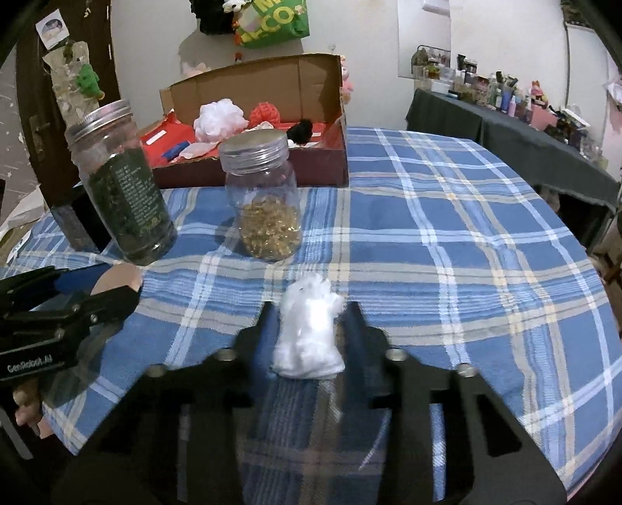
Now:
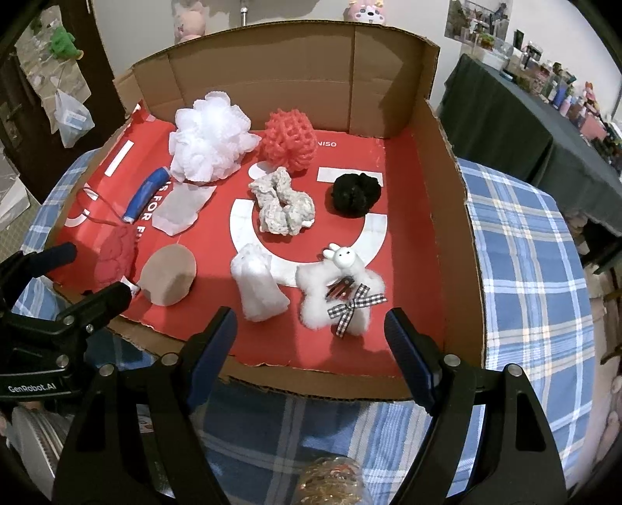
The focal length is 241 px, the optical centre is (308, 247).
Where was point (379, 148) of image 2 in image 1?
[322, 126]
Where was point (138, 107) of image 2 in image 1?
[173, 110]
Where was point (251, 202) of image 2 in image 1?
hidden
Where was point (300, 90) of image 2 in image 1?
[272, 99]
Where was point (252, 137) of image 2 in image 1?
[244, 119]
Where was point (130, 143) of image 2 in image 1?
[164, 131]
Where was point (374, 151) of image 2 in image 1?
[318, 127]
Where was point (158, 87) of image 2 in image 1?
[186, 101]
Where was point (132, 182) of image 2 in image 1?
[164, 149]
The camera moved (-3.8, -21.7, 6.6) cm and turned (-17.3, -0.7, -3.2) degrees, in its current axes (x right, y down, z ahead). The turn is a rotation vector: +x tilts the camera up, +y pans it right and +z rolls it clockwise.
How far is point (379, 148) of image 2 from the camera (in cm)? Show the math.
Match in image 1: (322, 126)
Lens distortion: too large to triangulate
Depth ≈ 25.1 cm
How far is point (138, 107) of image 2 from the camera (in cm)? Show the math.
Match in image 1: (173, 110)
Lens distortion: too large to triangulate
Depth ≈ 21.2 cm
